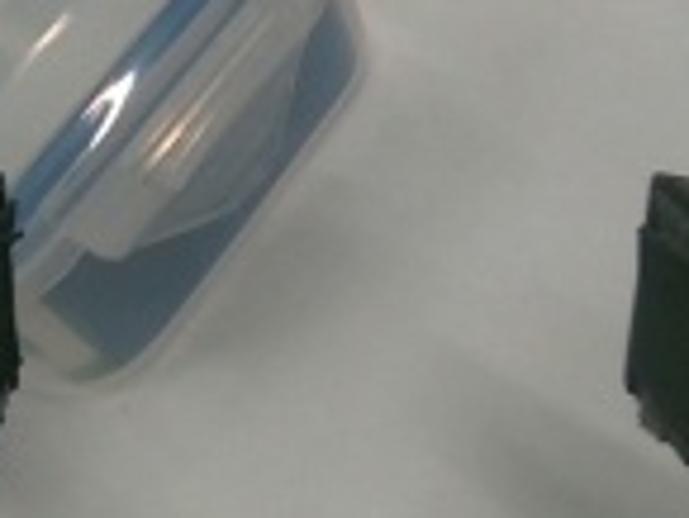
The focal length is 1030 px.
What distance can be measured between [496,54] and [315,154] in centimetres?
3.5

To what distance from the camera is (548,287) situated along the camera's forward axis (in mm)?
154

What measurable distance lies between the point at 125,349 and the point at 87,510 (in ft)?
0.085

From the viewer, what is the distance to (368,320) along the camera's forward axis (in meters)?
0.159

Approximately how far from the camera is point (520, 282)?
15.6 centimetres

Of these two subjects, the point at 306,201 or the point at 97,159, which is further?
the point at 306,201

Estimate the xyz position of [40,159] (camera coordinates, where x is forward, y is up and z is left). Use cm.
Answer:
(12.7, 1.3, 3.9)

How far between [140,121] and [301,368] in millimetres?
49

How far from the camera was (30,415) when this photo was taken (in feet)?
0.540

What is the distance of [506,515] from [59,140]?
76mm

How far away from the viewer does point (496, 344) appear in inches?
5.99

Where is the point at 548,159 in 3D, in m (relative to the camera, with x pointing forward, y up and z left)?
(0.164, 0.016, -0.031)

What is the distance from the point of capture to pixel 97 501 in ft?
0.510

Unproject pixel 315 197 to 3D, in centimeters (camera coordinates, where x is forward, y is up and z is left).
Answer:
(17.1, 1.0, 0.5)

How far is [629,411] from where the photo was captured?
143 millimetres

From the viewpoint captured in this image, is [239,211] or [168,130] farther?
[239,211]

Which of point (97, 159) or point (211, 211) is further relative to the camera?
point (211, 211)

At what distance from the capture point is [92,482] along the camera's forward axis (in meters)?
0.157

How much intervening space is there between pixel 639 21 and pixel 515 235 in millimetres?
43

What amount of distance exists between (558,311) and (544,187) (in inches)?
0.82

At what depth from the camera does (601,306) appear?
15.1 centimetres
